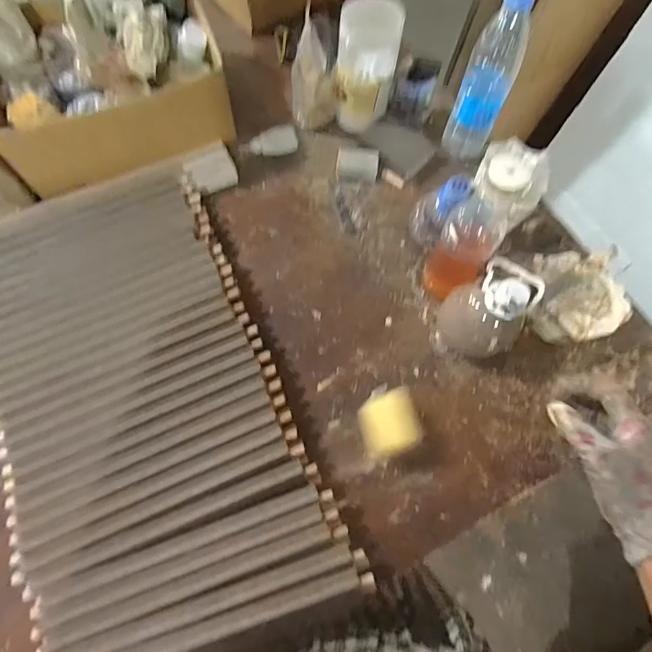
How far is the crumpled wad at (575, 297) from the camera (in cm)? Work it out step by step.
Edge pixels: (532, 312), (632, 312)
Real span ≈ 12.6 cm
Apparent span = 632 - 532 = 100 px
Focal length ≈ 400 px
Depth = focal length * real span / apparent span = 400 * 12.6 / 100 = 50.4 cm
